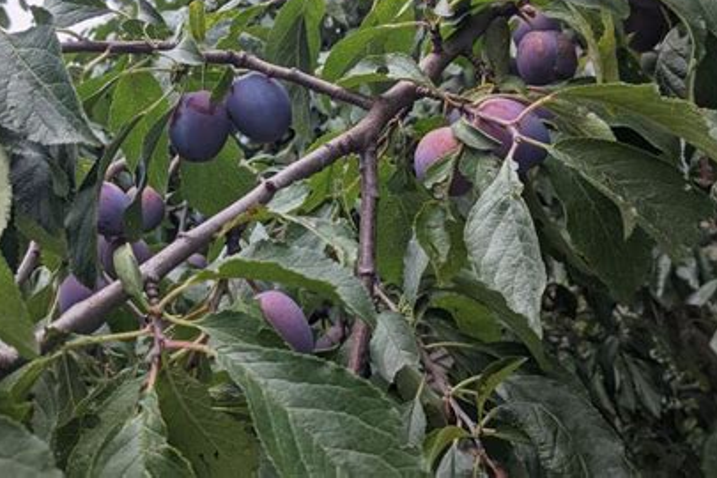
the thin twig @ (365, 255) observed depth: 75.4 cm
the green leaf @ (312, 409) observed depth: 63.3 cm
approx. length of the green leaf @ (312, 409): 11.3 cm
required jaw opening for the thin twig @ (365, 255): 0.8 cm
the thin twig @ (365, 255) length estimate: 11.9 cm
